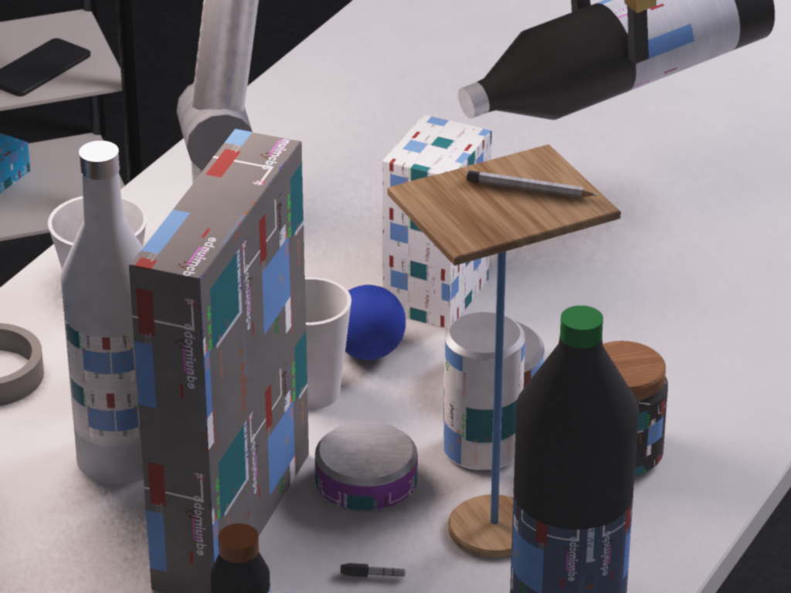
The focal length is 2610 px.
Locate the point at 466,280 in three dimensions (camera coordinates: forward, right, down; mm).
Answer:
(2366, 65, -14)

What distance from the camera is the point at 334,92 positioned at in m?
2.707

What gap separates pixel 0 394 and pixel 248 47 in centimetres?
38.2

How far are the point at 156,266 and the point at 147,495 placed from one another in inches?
8.41

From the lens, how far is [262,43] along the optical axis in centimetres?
426.6

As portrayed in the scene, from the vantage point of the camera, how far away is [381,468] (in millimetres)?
2135

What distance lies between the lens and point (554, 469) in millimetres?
1857

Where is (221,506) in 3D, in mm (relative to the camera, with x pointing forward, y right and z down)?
(2013, -134, 162)

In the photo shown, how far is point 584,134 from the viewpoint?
2637 mm

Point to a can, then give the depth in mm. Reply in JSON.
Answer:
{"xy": [366, 466], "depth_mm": 2137}

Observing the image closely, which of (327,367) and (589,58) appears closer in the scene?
(327,367)

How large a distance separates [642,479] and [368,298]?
0.962ft

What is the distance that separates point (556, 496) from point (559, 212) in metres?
0.213

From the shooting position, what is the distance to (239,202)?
1.957 m

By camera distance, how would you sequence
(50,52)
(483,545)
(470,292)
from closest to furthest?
(483,545), (470,292), (50,52)

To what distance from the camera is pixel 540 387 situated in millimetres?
1852

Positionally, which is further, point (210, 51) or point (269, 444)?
point (210, 51)

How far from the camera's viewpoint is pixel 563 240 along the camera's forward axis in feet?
8.128
